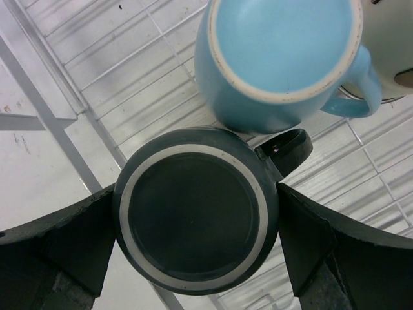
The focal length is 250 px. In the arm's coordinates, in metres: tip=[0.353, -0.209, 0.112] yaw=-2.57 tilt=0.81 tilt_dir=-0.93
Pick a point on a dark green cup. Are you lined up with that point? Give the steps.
Dark green cup: at (194, 207)
Going straight down, the gripper lands at: (196, 198)
Offset right in the image ≈ 0.002 m
Offset up in the image ≈ 0.002 m
Image right, in the arm's axes = (cos(yaw), sin(yaw)) = (cos(-2.57), sin(-2.57)) = (-0.841, -0.541)
Image up, in the arm's axes = (-sin(yaw), cos(yaw)) = (0.541, -0.841)
Move = offset right × image right + offset up × image up = 0.002 × (-0.841, -0.541) + 0.002 × (0.541, -0.841) = (-0.001, -0.003) m
New position = tip + move = (0.353, -0.209) + (-0.001, -0.003) = (0.352, -0.212) m
Distance to move = √((-0.001)² + (-0.003)²) = 0.003 m
Lined up (within 0.02 m)? 0.003 < 0.02, so yes
